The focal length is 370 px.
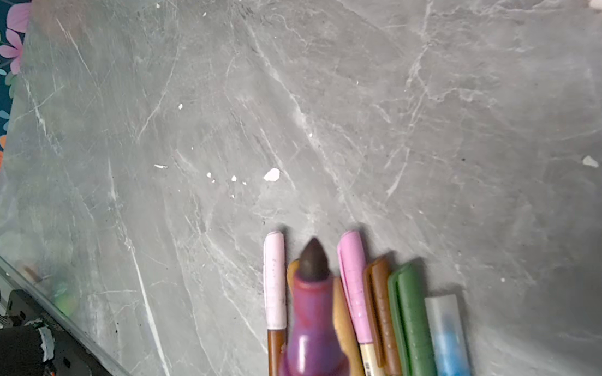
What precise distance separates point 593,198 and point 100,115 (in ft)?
1.386

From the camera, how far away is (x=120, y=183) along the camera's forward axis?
0.362m

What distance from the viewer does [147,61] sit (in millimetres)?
361

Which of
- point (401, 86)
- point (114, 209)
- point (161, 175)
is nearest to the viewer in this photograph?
point (401, 86)

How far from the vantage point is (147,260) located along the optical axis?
12.71 inches

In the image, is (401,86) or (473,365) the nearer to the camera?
(473,365)

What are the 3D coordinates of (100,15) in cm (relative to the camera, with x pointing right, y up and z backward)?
(-21.8, 17.5, -42.3)

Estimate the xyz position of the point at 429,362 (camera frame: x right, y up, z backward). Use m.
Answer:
(0.064, -0.082, -0.175)

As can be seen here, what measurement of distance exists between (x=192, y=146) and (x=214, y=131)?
0.026 meters

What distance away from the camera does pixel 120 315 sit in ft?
1.101

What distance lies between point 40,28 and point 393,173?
0.531 meters

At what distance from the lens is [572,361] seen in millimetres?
151

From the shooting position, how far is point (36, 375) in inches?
14.00

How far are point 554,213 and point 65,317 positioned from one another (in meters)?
0.445

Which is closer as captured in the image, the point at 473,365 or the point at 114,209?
the point at 473,365

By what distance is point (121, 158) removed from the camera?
0.366 meters

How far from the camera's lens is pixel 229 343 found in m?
0.258

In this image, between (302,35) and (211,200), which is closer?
(302,35)

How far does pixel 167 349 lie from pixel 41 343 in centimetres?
17.3

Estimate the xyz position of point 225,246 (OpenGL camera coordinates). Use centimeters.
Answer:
(-5.5, -4.1, -27.4)

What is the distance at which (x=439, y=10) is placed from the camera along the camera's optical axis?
20.9 cm

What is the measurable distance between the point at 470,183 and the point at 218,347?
0.660 feet

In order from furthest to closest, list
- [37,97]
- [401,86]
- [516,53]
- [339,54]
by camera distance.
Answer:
1. [37,97]
2. [339,54]
3. [401,86]
4. [516,53]
